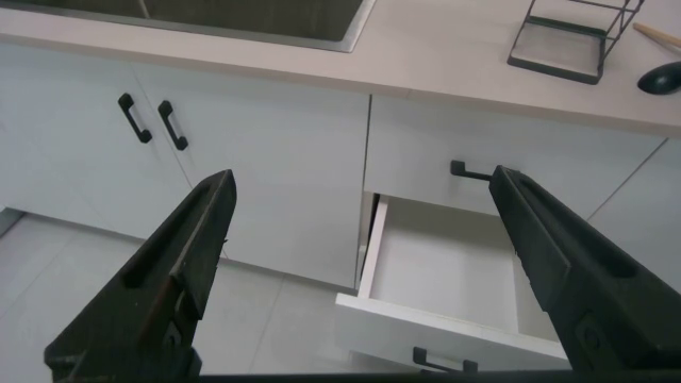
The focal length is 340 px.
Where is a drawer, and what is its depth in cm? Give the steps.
Position in the image: (580, 160)
Opposite edges: (369, 144), (621, 182)
Span in the image = sqrt((621 - 369)^2 + (182 - 144)^2) = 255 px
Real span ≈ 33.6 cm
Depth = focal length * real span / span in the image = 340 * 33.6 / 255 = 44.8 cm
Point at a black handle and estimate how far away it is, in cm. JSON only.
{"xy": [126, 102], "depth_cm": 53.5}
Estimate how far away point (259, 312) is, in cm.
95.1
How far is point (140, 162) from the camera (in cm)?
67.5
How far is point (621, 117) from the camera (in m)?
0.366
